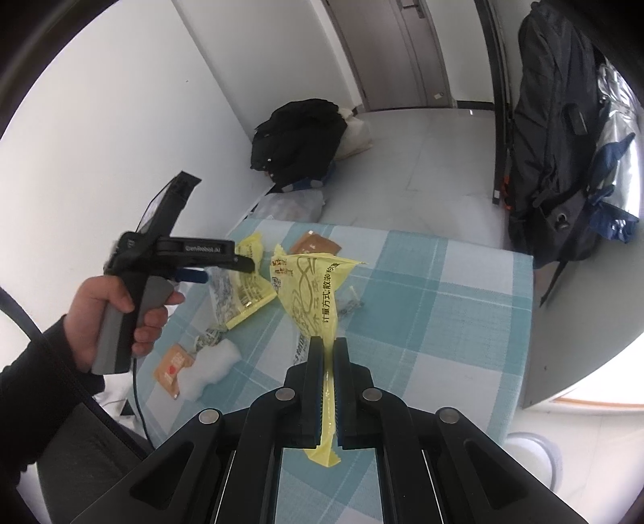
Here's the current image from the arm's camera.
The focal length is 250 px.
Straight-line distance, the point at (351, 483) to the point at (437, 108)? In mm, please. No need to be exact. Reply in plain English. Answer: It's about 2419 millimetres.
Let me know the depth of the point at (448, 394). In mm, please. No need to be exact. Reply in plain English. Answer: I'd say 161 millimetres.
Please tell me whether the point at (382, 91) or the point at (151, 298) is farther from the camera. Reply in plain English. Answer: Looks like the point at (382, 91).
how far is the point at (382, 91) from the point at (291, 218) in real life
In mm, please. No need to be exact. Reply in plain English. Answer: It's about 1829 millimetres.
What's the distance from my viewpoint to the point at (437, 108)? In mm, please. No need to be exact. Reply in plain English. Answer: 1636 millimetres.
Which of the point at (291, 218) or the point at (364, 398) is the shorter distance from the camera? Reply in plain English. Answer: Closer: the point at (364, 398)
